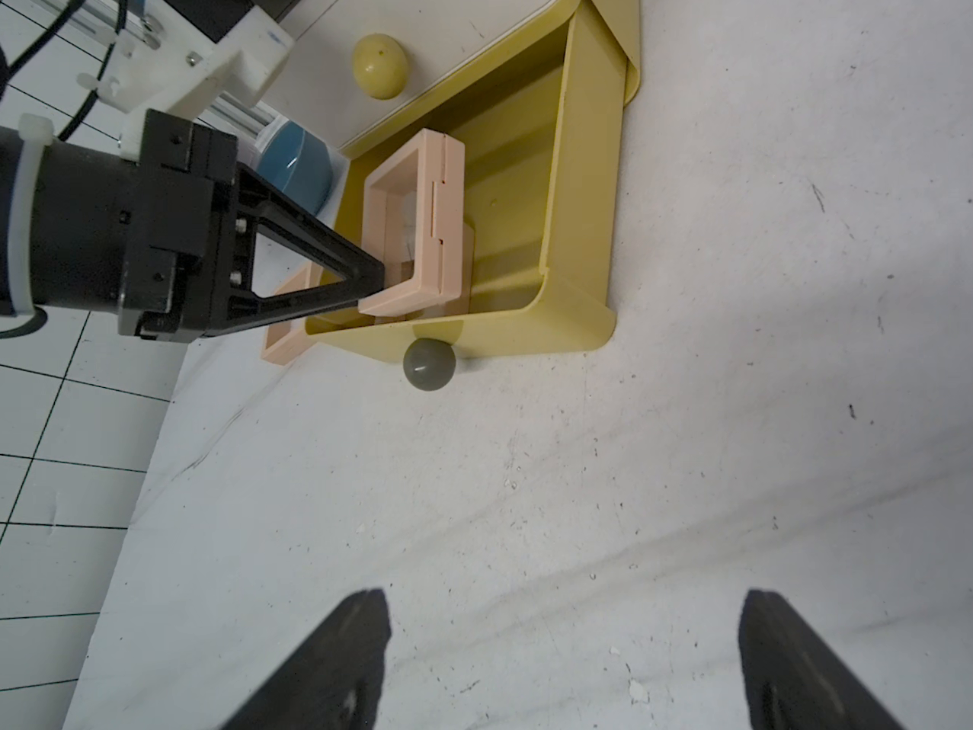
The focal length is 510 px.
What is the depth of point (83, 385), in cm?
57.1
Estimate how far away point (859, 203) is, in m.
0.21
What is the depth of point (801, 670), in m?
0.07
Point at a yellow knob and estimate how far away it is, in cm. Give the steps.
Pixel: (381, 62)
Opposite edges: (352, 66), (408, 66)
Size in the image = 408 − 352 = 56 px
True size ≈ 2.8 cm
Depth = focal length × true size ÷ size in the image = 510 × 2.8 ÷ 56 = 25.5 cm
